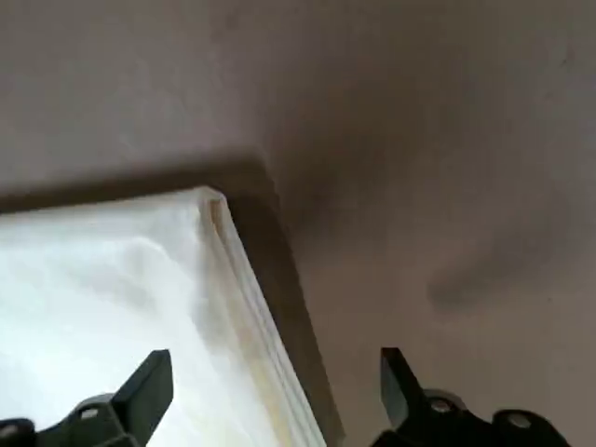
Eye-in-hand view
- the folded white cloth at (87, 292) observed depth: 18 centimetres
